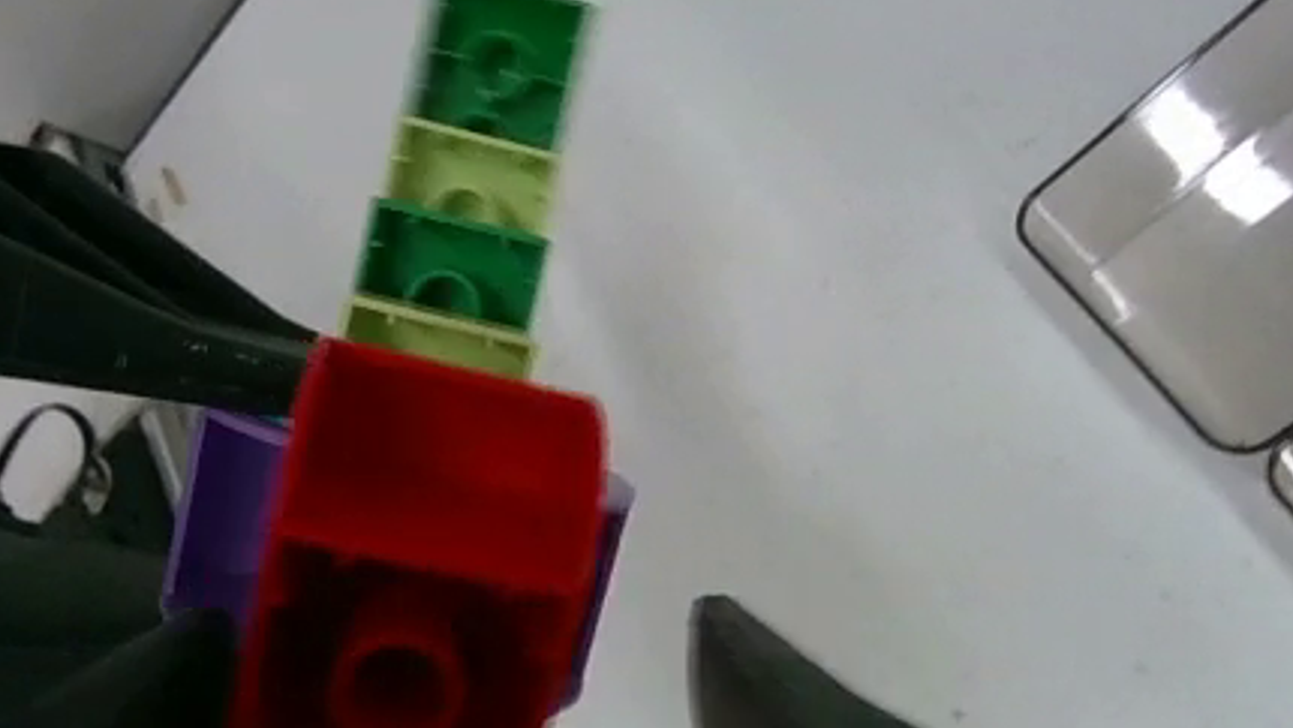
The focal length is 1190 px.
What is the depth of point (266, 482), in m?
0.175
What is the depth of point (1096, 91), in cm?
32.5
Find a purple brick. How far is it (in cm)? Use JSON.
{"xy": [221, 530], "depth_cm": 17.6}
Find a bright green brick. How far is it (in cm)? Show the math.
Location: (428, 260)
Edges: (364, 246), (537, 285)
Apparent span = √((537 - 364)² + (285 - 246)²) = 177 px
True span ≈ 2.3 cm
Distance from the camera = focal length × true span / apparent span = 1190 × 2.3 / 177 = 15.5 cm
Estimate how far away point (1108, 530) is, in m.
0.310
